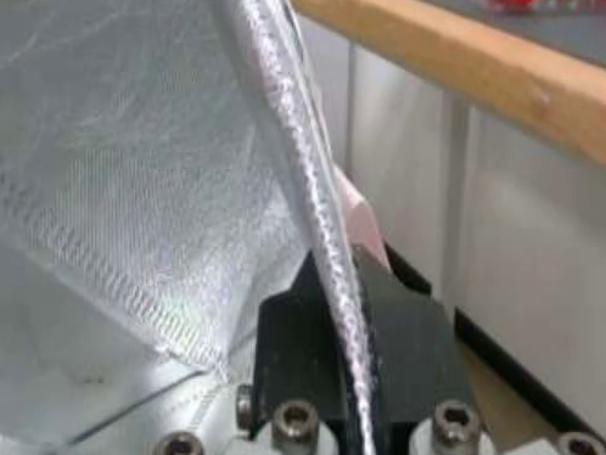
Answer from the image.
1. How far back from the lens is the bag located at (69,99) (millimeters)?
roughly 184 millimeters
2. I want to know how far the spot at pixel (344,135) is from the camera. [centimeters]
roughly 156.6 centimeters
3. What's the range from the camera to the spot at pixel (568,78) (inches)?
roughly 11.3 inches
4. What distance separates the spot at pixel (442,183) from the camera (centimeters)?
roughly 120.9 centimeters
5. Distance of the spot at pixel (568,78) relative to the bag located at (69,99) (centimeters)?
roughly 22.7 centimeters
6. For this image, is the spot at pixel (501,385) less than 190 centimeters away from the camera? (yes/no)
yes
